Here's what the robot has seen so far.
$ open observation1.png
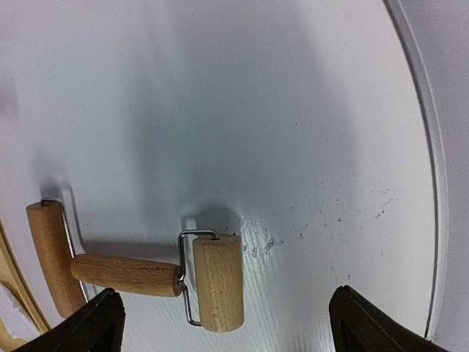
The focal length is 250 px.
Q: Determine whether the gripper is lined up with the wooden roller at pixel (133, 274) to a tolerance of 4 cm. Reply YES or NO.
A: NO.
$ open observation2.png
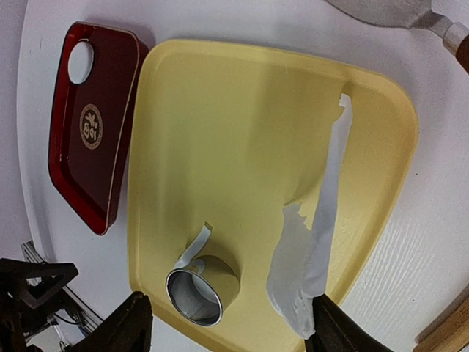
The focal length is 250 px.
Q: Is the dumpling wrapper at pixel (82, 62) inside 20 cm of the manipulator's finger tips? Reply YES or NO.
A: NO.
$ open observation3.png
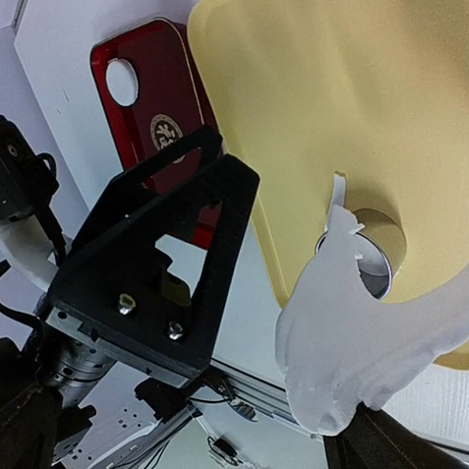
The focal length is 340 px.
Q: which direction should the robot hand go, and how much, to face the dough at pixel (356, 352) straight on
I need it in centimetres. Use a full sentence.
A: To aim the arm at the dough at pixel (356, 352), jog it 4.3 cm right and 2.3 cm up.
